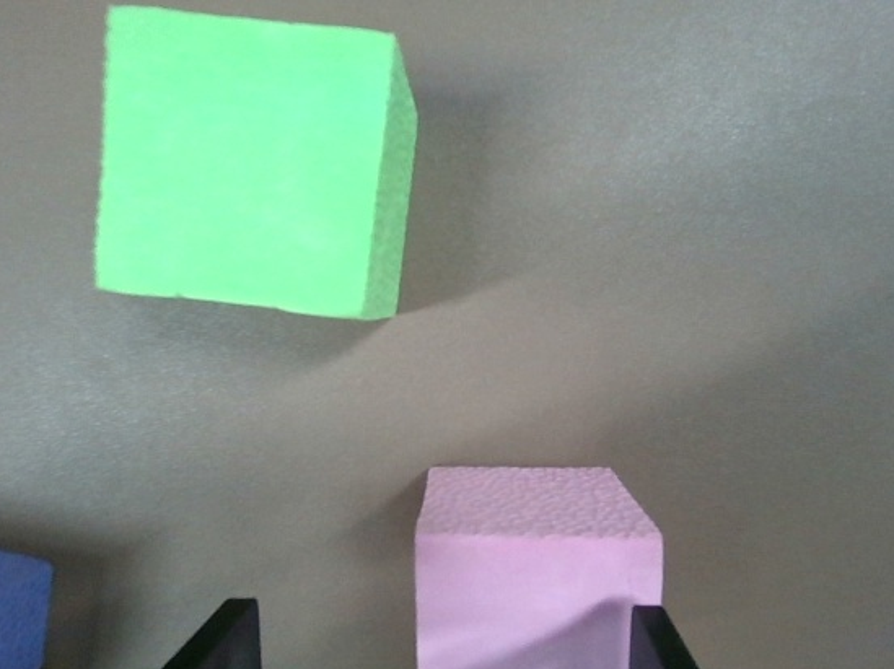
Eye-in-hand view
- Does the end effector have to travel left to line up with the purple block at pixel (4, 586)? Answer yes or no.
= yes
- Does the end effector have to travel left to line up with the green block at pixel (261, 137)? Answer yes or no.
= yes
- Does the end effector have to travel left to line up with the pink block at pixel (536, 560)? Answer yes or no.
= no
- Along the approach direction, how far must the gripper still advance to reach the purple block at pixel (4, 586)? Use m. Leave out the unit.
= 0.023
